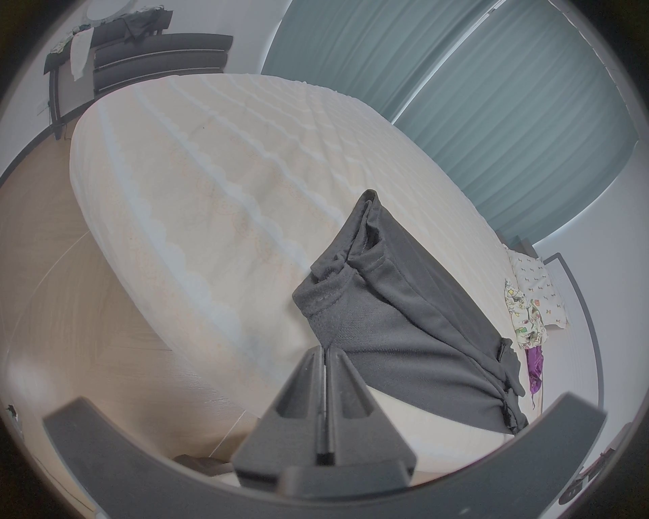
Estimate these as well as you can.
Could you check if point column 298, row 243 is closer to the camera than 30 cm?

Yes

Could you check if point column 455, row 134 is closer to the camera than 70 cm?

No

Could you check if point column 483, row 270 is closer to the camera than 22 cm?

No

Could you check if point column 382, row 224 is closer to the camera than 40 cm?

Yes

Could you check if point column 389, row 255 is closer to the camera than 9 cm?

No

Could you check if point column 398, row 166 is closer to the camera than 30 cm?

No

